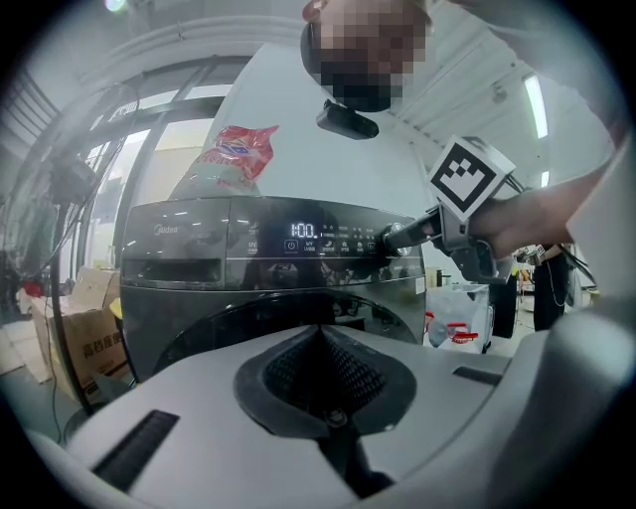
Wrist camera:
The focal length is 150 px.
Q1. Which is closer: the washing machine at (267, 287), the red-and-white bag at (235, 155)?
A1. The washing machine

